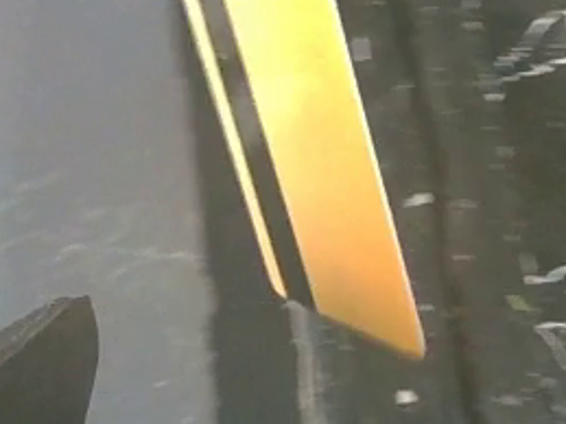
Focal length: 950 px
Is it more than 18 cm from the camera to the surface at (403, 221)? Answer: yes
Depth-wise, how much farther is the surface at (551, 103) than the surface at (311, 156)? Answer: 19 cm
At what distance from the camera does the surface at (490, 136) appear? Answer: 36 cm
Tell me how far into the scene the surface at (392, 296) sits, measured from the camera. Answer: 15 cm
